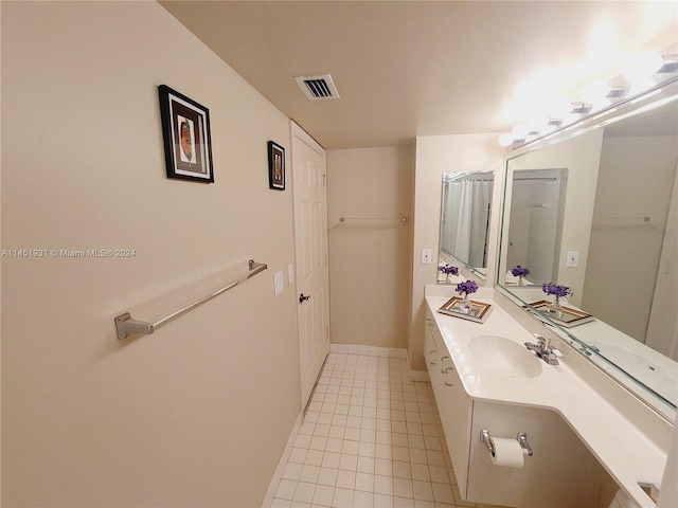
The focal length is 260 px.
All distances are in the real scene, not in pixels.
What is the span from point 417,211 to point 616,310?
1.37 m

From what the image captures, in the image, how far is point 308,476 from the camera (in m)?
1.62

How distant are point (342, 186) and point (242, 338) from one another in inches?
71.8

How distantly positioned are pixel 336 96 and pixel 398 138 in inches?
40.1

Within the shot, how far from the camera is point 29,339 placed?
1.55 ft

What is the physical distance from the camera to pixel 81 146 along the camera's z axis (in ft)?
1.82

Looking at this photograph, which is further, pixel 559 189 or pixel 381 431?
pixel 381 431

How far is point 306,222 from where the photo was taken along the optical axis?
207 centimetres

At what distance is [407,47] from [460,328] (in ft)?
5.01

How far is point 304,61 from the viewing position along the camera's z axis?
1007mm

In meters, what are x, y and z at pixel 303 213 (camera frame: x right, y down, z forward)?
(-0.27, -0.31, 1.98)

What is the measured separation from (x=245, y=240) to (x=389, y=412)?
1801 millimetres

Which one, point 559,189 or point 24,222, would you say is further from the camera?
point 559,189

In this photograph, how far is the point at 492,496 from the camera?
120 cm

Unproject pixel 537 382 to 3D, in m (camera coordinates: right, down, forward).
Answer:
(0.89, 0.58, 1.19)

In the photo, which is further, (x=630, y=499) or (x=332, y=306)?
(x=332, y=306)

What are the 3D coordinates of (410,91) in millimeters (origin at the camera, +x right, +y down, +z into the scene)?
(345, -785, 1275)

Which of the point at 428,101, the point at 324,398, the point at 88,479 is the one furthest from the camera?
the point at 324,398

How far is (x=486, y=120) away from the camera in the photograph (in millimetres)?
1706

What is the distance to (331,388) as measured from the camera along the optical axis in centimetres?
238

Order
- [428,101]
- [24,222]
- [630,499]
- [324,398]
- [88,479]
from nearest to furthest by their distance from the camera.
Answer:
[24,222] → [88,479] → [630,499] → [428,101] → [324,398]

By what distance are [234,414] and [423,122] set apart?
1.97 metres

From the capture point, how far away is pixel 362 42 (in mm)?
890
